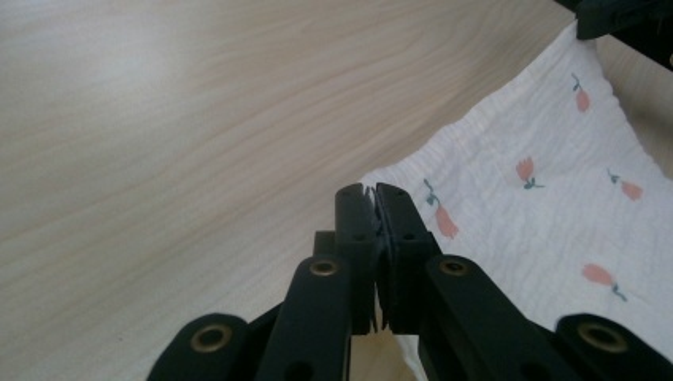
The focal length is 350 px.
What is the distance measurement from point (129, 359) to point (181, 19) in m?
0.210

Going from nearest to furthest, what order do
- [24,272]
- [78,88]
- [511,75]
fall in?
[24,272] < [78,88] < [511,75]

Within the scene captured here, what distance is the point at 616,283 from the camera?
0.191m

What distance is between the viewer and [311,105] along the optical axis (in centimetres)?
21.5

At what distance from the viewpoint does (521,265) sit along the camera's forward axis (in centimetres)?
18.1

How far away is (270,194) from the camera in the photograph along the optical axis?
17.0 centimetres

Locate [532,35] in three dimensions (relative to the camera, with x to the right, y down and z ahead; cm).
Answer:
(21.1, -16.7, 36.8)

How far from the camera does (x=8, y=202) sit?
0.449ft

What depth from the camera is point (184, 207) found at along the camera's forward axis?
0.155 m

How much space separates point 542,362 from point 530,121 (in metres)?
0.222

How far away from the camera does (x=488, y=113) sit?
22.0 cm

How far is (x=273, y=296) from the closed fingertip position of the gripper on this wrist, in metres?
0.058

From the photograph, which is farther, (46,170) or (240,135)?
(240,135)

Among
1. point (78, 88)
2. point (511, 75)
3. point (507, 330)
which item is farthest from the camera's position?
point (511, 75)

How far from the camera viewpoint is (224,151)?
0.583ft

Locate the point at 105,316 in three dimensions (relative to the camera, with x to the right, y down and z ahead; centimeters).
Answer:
(-8.3, 4.5, 12.3)

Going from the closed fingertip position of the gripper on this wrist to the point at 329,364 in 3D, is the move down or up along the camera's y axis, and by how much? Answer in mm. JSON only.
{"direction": "down", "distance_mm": 17}

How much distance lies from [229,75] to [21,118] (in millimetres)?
103

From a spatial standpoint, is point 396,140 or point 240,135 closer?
point 240,135

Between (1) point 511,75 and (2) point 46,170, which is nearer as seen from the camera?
(2) point 46,170

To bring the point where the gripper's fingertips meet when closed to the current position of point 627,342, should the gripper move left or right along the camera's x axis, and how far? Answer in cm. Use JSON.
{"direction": "right", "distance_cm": 3.5}

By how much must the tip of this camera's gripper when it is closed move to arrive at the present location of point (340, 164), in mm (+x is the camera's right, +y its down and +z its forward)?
(-8, -22, 79)

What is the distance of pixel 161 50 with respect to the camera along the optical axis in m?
0.209

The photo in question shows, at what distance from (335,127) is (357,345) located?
123 mm

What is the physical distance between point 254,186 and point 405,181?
7.7 cm

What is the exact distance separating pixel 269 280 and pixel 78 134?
0.378ft

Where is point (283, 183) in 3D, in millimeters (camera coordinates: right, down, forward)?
(-27, -4, 176)
